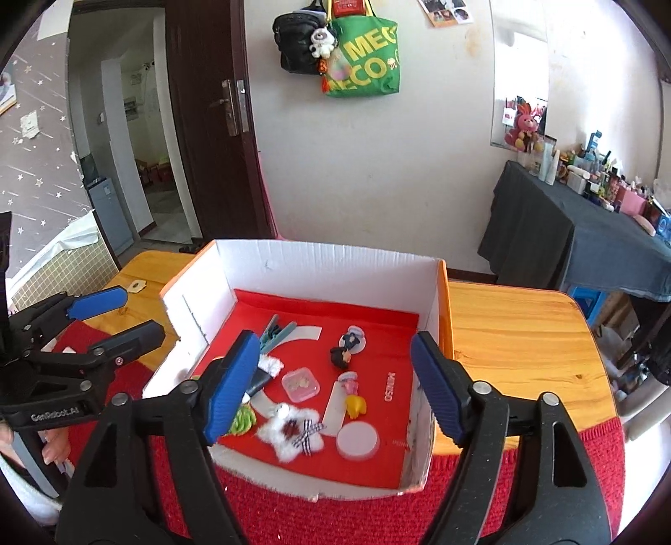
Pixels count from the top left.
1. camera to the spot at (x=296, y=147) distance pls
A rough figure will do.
1.25 metres
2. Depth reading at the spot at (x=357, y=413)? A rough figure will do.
0.22 metres
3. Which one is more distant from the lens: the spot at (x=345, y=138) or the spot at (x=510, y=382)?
The spot at (x=345, y=138)
